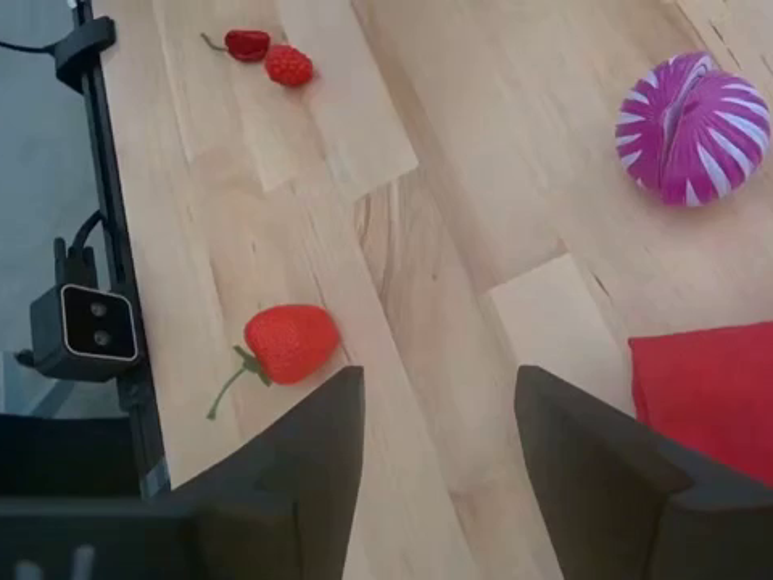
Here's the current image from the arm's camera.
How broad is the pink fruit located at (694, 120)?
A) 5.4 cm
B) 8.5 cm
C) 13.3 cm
A)
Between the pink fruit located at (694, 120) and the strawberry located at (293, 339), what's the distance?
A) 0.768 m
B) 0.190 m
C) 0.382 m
B)
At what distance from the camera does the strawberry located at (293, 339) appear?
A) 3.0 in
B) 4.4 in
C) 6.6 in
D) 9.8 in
D)
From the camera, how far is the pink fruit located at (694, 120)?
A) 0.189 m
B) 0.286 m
A)
